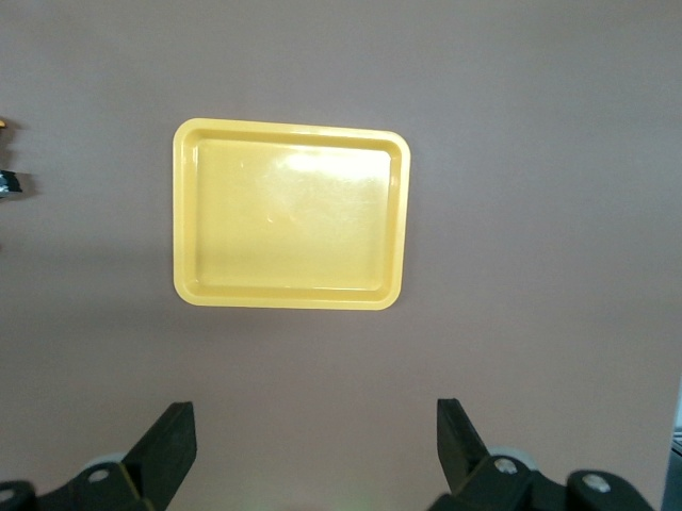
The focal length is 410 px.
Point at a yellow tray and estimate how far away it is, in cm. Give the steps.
Location: (290, 128)
Edge pixels: (173, 211), (406, 218)
Size in the image = sqrt((406 - 173)^2 + (218 - 211)^2) = 233 px
Physical size ≈ 33.4 cm
Distance from the camera = focal length * physical size / size in the image = 410 * 33.4 / 233 = 58.8 cm
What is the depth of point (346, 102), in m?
0.601
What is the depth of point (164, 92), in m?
0.576
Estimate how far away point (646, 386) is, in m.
0.724
